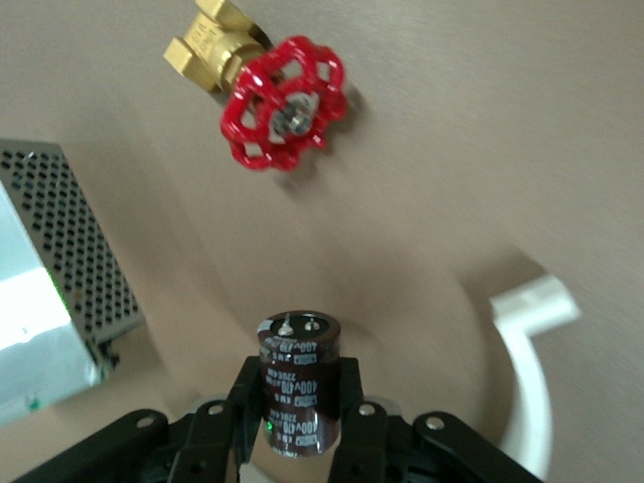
(1) Suppose the camera sits at the origin with axes x right, y down, z forward. Where, in metres, is the capacitor?
Solution: (-0.009, 0.031, 0.130)
(2) Where in 3D space is the red valve, relative to the camera? Use the camera axes x right, y down, z forward and give the answer in metres.
Solution: (-0.013, -0.045, 0.137)
